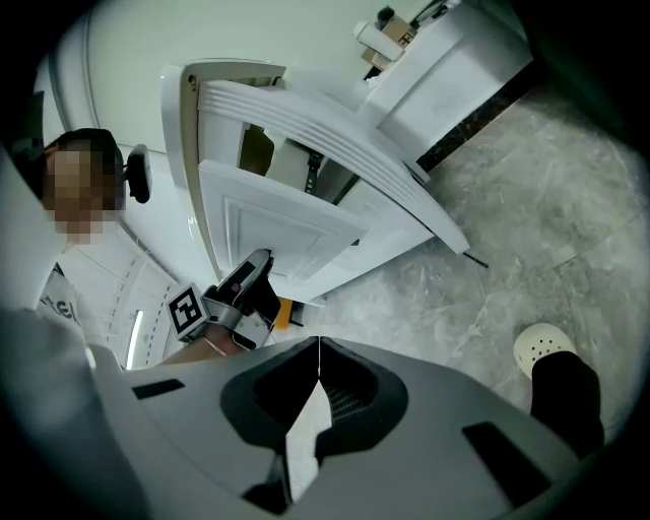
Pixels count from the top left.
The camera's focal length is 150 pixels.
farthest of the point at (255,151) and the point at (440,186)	the point at (440,186)
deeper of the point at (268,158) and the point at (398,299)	the point at (398,299)
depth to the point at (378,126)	46 centimeters
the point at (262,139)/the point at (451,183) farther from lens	the point at (451,183)
